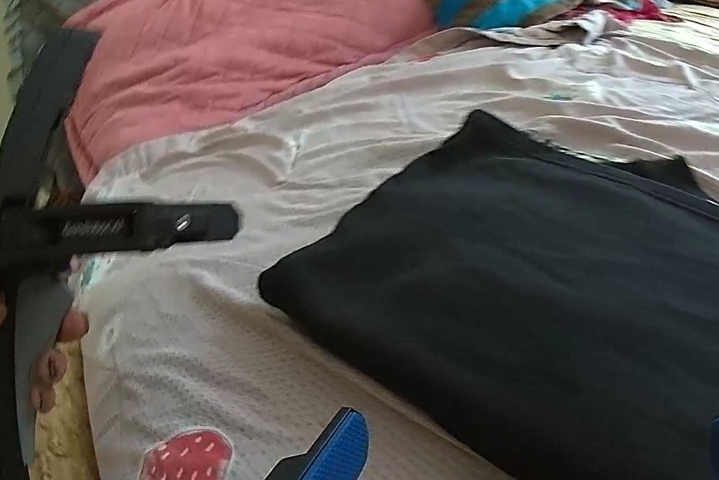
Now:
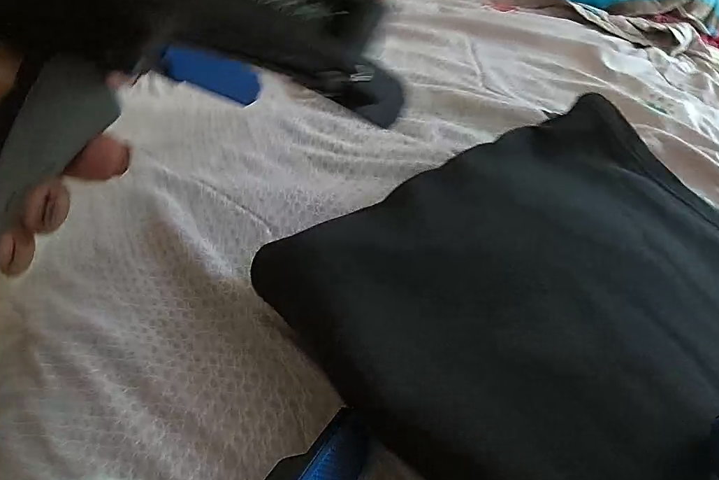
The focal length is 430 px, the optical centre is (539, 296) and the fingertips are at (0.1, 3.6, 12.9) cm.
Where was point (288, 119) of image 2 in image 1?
[271, 202]
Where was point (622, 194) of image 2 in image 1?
[506, 177]
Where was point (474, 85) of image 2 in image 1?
[402, 133]
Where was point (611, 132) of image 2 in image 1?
[490, 134]
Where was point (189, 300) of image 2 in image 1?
[227, 323]
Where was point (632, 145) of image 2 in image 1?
[511, 137]
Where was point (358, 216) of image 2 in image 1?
[316, 246]
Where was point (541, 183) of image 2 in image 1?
[439, 190]
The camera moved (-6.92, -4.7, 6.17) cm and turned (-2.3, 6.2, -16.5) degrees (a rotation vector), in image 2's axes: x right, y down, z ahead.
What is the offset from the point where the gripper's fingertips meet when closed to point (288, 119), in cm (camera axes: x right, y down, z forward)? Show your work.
In image 1: (271, 202)
Lens distortion: too large to triangulate
Estimated depth ≈ 20.2 cm
Right of the camera ≈ -14.5 cm
Down from the camera ≈ -10.2 cm
From the fingertips = (right, down, depth) - fingertips = (-14.5, -10.2, 20.2) - (0.1, 3.6, 12.9) = (-14.6, -13.8, 7.3) cm
Would the fingertips close on that exact spot? no
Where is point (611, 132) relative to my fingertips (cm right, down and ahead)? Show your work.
In image 1: (490, 134)
Lens distortion: small
Without the rotation = (490, 134) rotated by (2.3, -6.2, 16.5) degrees = (494, 98)
Shift in x = 494 - 611 = -117 px
Pixels from centre = 494 - 539 = -45 px
Depth = (focal length * move right - pixels from centre * move ahead) / shift = (430 * (-6.92) - (-45) * 6.17) / (-117) = (-2975.6 - (-277.65)) / (-117) = -2697.95 / (-117) = 23.1 cm
Right of the camera ≈ 4.1 cm
Down from the camera ≈ -9.4 cm
From the fingertips = (right, down, depth) - fingertips = (4.1, -9.4, 23.1) - (0.1, 3.6, 12.9) = (4.0, -13.0, 10.2) cm
Would the fingertips close on that exact spot? no
